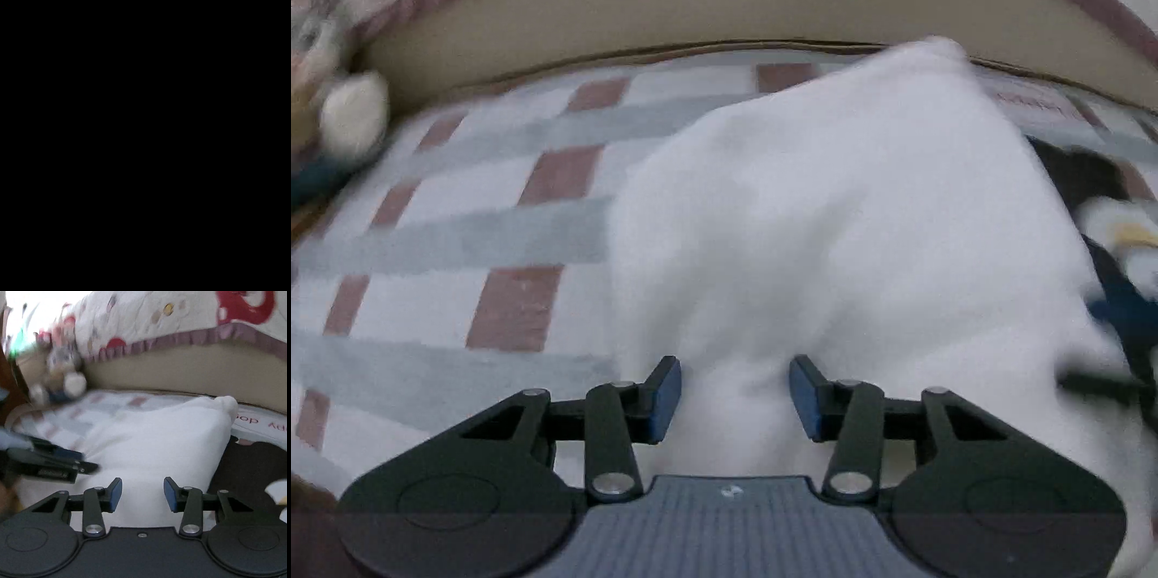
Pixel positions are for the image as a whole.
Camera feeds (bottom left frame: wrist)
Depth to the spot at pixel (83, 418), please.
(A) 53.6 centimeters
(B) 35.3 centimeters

(A)

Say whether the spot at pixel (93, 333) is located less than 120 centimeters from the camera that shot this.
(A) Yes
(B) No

(A)

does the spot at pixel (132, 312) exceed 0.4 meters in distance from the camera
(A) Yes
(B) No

(A)

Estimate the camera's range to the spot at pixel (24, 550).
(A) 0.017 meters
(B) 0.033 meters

(B)

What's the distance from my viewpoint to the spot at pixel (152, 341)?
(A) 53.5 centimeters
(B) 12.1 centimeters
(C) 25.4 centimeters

(A)

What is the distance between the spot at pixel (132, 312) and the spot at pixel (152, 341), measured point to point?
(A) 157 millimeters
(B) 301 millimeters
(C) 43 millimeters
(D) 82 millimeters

(A)

